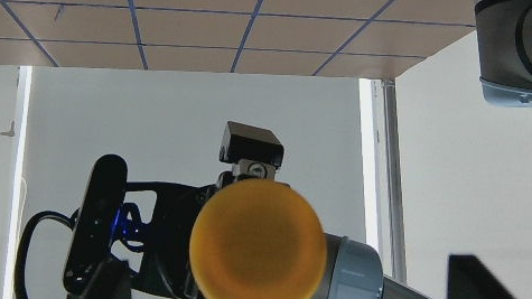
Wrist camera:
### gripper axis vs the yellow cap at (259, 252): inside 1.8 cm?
Nope

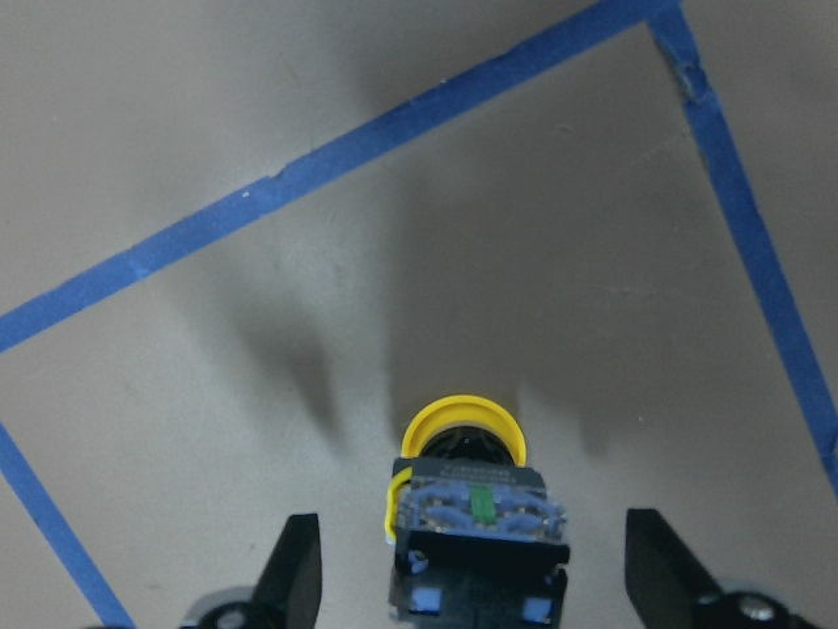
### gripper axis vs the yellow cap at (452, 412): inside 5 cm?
Yep

